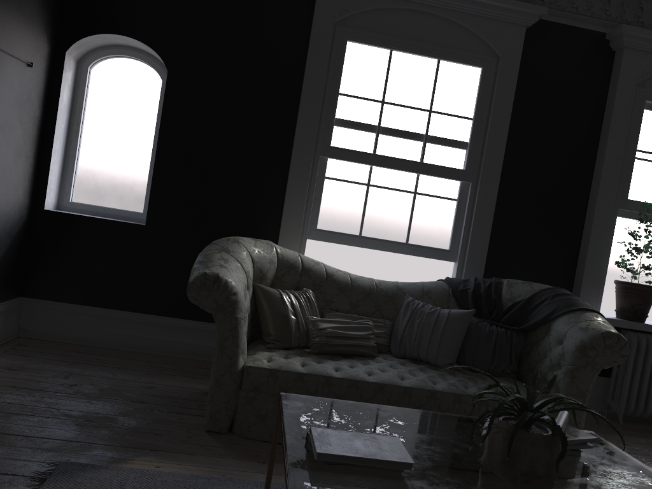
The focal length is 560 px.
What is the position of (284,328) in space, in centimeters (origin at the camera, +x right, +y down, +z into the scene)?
(-28, 49, 380)

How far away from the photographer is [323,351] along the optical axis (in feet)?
12.4

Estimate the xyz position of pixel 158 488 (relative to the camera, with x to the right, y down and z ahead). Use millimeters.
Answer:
(-760, 1053, 2558)

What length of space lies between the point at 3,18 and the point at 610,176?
498cm

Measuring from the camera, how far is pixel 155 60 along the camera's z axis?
5021 mm

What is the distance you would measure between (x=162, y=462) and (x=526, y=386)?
6.07 feet

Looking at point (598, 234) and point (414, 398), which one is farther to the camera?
point (598, 234)

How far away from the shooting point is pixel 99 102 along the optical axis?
16.5 feet

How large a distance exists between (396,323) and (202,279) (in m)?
1.65

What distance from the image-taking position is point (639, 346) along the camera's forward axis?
16.4ft

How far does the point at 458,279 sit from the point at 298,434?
9.51 ft

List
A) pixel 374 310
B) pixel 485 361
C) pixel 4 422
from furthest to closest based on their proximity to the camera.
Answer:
pixel 374 310
pixel 485 361
pixel 4 422

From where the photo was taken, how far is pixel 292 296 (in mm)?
3991

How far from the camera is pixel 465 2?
4.78 metres

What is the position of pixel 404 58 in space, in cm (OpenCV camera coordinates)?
(68, -170, 488)

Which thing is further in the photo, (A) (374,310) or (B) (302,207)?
(B) (302,207)

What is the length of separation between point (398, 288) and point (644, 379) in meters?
2.45

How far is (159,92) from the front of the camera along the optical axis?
5079 mm

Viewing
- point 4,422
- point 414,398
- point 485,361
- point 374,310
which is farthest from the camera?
point 374,310

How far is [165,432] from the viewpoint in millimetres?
3210

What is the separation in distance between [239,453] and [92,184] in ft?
10.1

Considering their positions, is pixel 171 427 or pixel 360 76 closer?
pixel 171 427

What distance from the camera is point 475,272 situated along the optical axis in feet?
16.4
